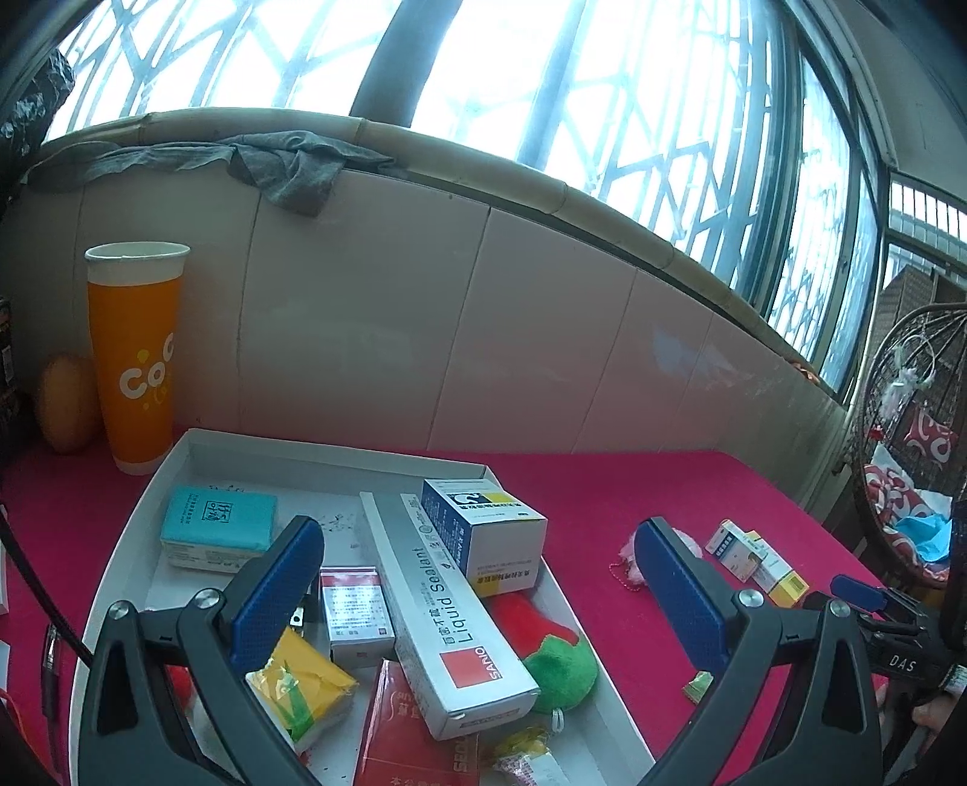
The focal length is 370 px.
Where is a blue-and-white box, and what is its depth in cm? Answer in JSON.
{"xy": [487, 532], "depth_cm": 19.1}
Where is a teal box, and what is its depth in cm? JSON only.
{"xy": [221, 523], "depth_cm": 17.2}
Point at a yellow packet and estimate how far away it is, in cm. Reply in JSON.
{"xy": [300, 687], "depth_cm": 11.1}
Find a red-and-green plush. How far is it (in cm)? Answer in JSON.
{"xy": [547, 647], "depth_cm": 14.3}
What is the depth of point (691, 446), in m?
0.60
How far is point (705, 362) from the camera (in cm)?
51.4
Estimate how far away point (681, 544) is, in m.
0.09
